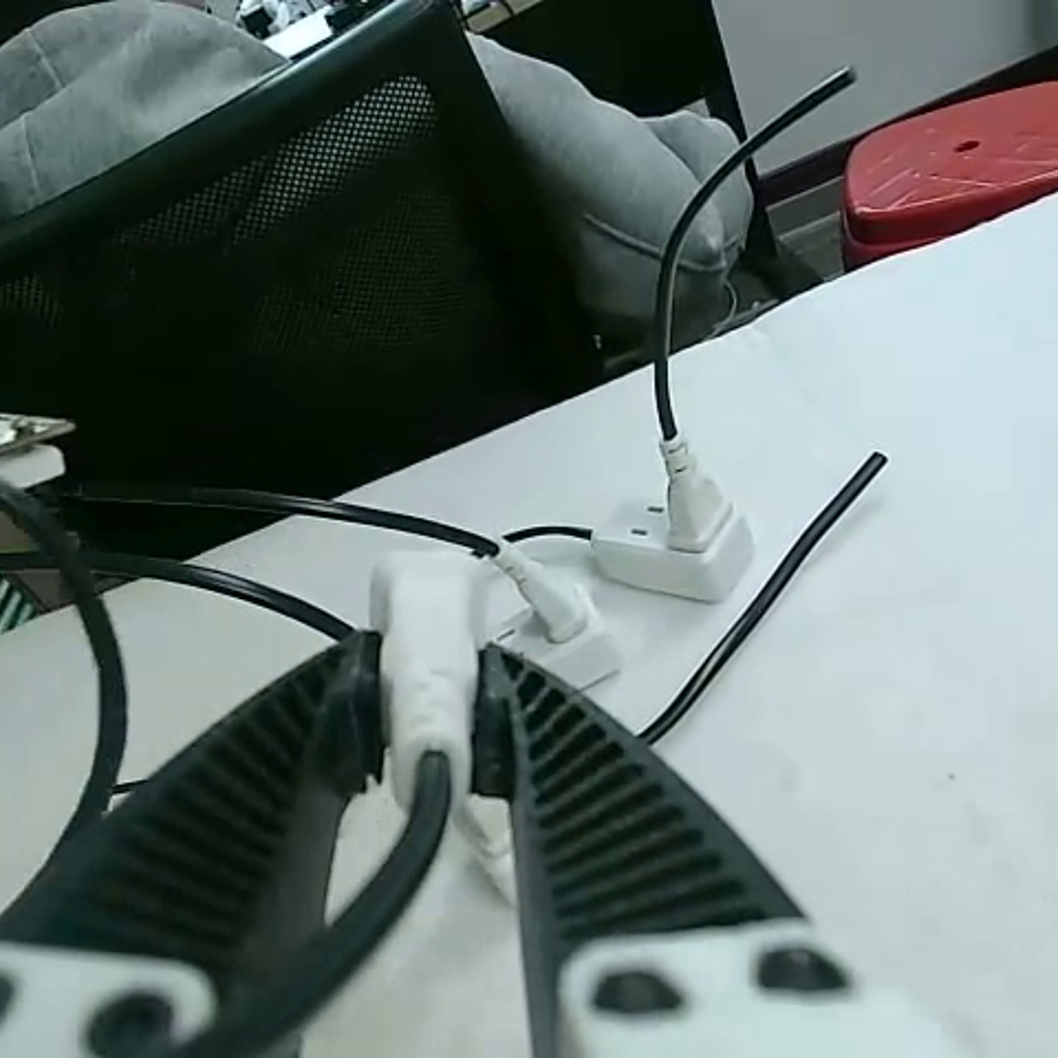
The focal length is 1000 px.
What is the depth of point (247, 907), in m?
0.09
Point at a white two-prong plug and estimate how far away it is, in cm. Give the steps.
Position in the image: (684, 545)
Opposite edges: (639, 503), (740, 579)
Size in pixels = √((740 - 639)² + (579 - 503)²) = 126 px
Actual size ≈ 4.5 cm
Distance from the camera = focal length × actual size / size in pixels = 1000 × 4.5 / 126 = 35.7 cm
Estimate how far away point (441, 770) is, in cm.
11.5
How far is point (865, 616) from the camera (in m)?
0.30
